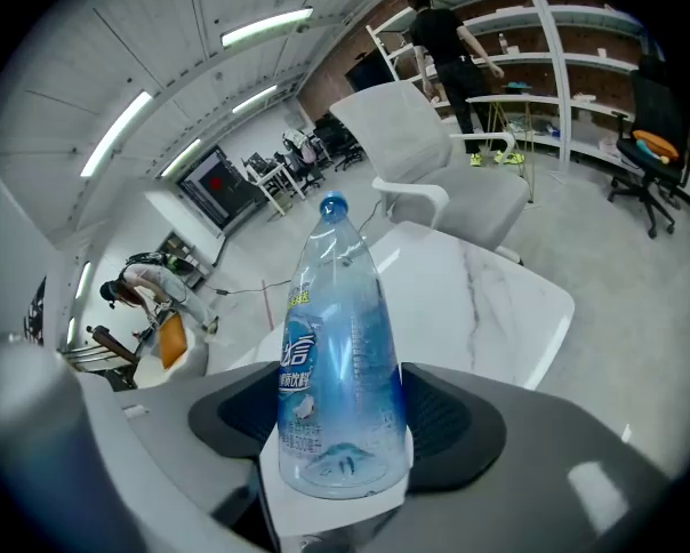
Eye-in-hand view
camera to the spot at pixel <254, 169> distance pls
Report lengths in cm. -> 243.6 cm
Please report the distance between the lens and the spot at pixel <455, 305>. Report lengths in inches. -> 11.5 in
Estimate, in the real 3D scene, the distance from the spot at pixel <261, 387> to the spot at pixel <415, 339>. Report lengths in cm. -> 28.9 cm
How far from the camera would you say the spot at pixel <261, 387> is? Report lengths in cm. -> 6.4 cm
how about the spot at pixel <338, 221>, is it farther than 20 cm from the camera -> no
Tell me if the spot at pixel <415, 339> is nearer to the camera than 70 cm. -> yes
